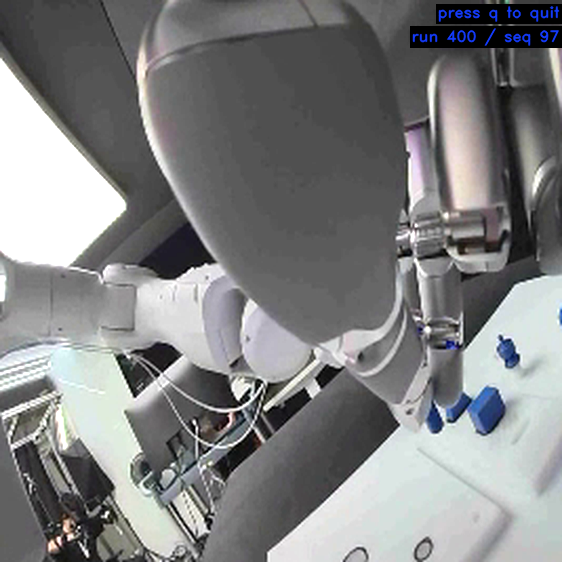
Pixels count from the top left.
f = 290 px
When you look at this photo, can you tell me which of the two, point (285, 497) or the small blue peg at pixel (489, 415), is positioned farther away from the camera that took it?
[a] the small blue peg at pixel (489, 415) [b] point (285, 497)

b

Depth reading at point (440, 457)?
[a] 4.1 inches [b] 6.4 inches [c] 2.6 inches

b

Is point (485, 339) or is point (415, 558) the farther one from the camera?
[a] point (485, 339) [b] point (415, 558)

a

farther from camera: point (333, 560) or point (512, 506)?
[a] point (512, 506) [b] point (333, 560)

b

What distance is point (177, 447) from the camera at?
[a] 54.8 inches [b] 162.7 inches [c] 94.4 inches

a

